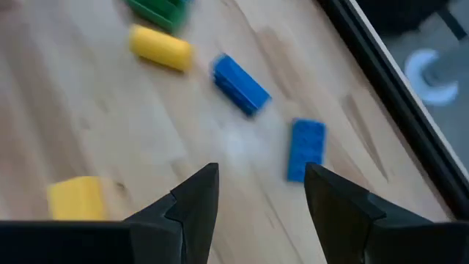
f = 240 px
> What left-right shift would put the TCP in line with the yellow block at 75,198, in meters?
left 0.152 m
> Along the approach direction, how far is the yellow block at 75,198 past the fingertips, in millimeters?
about 76 mm
